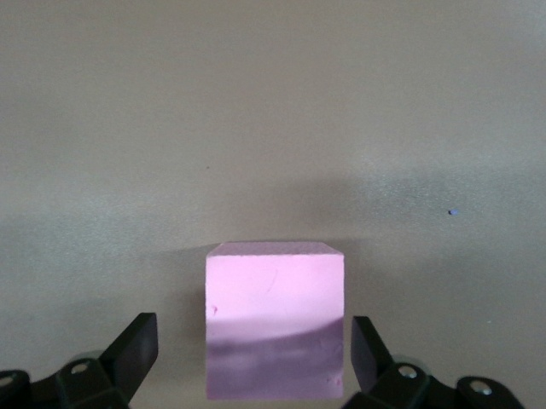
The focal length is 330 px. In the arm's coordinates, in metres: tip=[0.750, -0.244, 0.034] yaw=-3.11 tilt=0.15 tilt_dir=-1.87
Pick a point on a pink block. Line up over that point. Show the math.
Pink block: at (275, 319)
Going straight down, the gripper lands at: (254, 332)
Gap right in the picture ≈ 0.009 m
Gap up in the picture ≈ 0.012 m
Picture right, in the arm's axes = (cos(yaw), sin(yaw)) = (cos(-3.11), sin(-3.11)) = (-1.000, -0.032)
Picture up, in the arm's axes = (-sin(yaw), cos(yaw)) = (0.032, -1.000)
Move = gap right × picture right + gap up × picture up = 0.009 × (-1.000, -0.032) + 0.012 × (0.032, -1.000) = (-0.009, -0.012) m
Goal = tip + move = (0.750, -0.244) + (-0.009, -0.012) = (0.741, -0.256) m
Distance to move = √((-0.009)² + (-0.012)²) = 0.015 m
Lined up already (within 0.02 m)? 0.015 < 0.02, so yes
